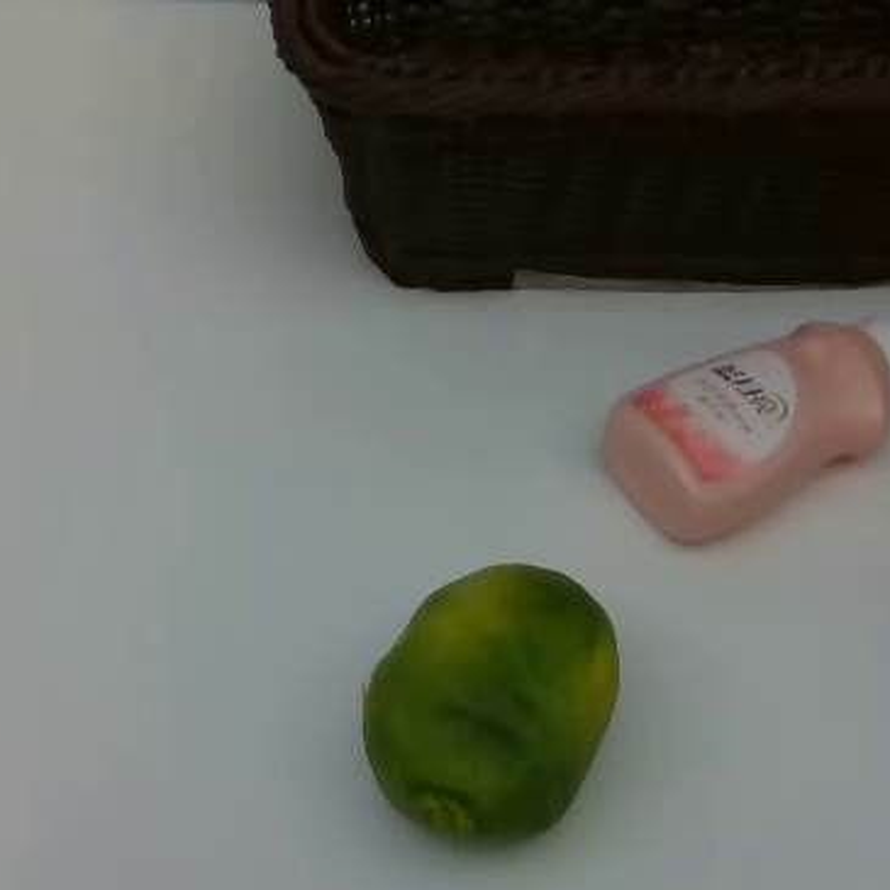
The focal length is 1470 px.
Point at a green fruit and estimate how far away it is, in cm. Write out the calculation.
Pixel: (491, 696)
Endpoints: (433, 827), (547, 571)
Apparent size = sqrt((547 - 433)**2 + (827 - 571)**2) = 280 px
Actual size ~ 7.3 cm
Distance from the camera = focal length * actual size / apparent size = 1470 * 7.3 / 280 = 38.3 cm
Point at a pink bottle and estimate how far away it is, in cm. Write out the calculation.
Pixel: (725, 437)
Endpoints: (733, 355), (799, 486)
Apparent size = sqrt((799 - 733)**2 + (486 - 355)**2) = 147 px
Actual size ~ 4.5 cm
Distance from the camera = focal length * actual size / apparent size = 1470 * 4.5 / 147 = 45.0 cm
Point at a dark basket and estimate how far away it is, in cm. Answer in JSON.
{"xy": [632, 140], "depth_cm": 44.5}
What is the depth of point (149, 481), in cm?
45.6
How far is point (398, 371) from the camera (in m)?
0.491
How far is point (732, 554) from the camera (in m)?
0.449
